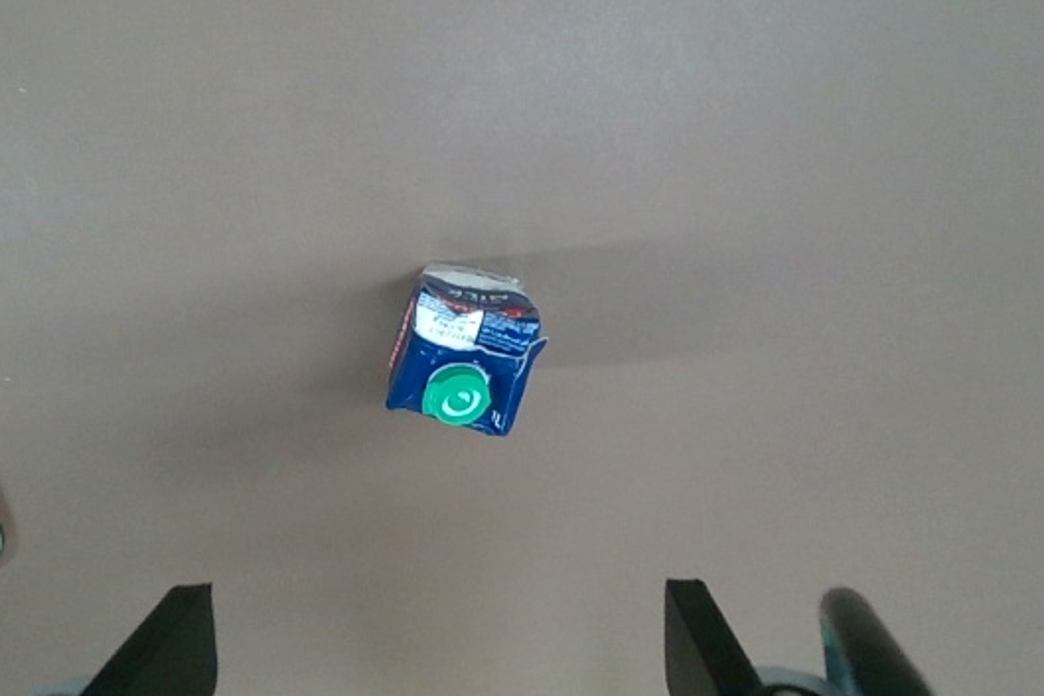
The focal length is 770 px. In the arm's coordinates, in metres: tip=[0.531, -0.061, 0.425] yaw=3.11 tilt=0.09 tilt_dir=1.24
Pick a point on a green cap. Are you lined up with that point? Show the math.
Green cap: at (456, 393)
Where the gripper would land: (476, 343)
Offset right in the picture ≈ -0.010 m
Offset up in the picture ≈ -0.025 m
Picture right, in the arm's axes = (cos(yaw), sin(yaw)) = (cos(3.11), sin(3.11)) = (-1.000, 0.032)
Picture up, in the arm's axes = (-sin(yaw), cos(yaw)) = (-0.032, -1.000)
Move = offset right × picture right + offset up × picture up = -0.010 × (-1.000, 0.032) + (-0.025) × (-0.032, -1.000) = (0.011, 0.025) m
Goal = tip + move = (0.531, -0.061) + (0.011, 0.025) = (0.542, -0.036) m
Length of the move = √(0.011² + 0.025²) = 0.027 m
Lined up (within 0.02 m)? 0.027 ≥ 0.02, so no
